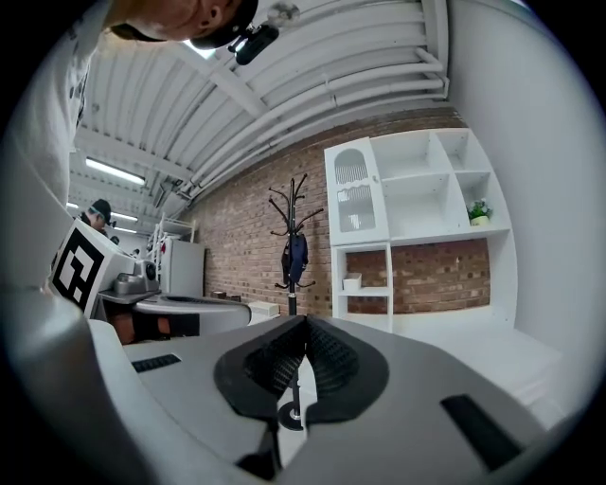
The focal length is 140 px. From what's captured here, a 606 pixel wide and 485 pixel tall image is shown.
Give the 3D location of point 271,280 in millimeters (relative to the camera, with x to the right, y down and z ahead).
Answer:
(-326, 375, 1370)

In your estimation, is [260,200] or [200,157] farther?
[200,157]

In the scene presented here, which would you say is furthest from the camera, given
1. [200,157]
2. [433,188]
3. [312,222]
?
[200,157]

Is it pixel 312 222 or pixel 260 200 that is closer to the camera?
pixel 312 222

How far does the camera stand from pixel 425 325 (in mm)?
647

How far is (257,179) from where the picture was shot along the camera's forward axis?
1.733 m

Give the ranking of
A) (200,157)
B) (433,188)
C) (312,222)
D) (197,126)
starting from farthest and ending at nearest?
(200,157) > (197,126) > (312,222) > (433,188)

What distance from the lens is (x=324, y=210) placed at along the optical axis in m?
1.205

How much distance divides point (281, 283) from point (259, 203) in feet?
3.157

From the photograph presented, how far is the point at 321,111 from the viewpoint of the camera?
42.50 inches

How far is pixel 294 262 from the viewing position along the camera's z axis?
824mm

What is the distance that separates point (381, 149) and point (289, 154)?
1082 mm

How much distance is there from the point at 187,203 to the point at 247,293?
9.637ft

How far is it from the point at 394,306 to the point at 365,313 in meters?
0.209

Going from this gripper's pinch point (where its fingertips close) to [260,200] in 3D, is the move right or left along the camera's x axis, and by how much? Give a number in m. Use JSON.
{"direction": "left", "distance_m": 0.508}

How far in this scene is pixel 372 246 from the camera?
71.3cm

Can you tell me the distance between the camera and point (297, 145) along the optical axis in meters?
1.498

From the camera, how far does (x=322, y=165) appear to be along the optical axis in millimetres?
1287

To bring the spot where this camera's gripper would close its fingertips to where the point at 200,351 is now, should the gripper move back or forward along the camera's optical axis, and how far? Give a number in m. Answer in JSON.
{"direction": "back", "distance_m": 0.059}

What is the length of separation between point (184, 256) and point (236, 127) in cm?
198.6

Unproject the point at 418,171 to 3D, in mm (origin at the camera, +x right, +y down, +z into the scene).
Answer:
(813, -508, 806)

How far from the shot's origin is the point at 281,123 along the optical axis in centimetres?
124.1

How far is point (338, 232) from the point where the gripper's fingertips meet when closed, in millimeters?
696

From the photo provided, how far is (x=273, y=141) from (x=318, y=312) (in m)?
1.846

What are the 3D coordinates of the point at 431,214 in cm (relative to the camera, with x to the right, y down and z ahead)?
(82.1, -18.3, 74.1)

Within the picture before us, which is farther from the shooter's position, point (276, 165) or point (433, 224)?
point (276, 165)

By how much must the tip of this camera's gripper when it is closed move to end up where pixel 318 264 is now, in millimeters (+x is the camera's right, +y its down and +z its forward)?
(124, 126, 1052)
